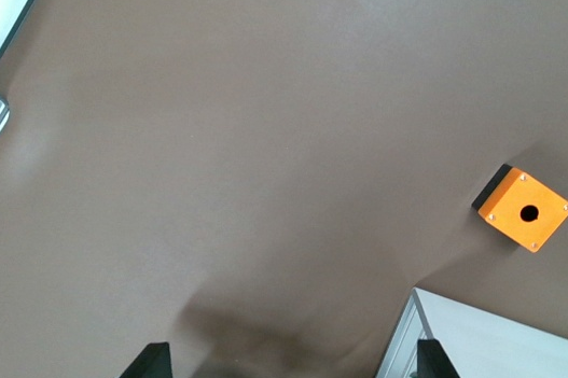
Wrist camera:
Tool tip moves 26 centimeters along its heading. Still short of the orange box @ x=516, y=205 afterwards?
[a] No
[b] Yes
[b] Yes
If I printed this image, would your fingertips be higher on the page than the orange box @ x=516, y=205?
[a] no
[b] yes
[a] no
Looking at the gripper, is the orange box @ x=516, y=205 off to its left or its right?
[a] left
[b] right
[b] right
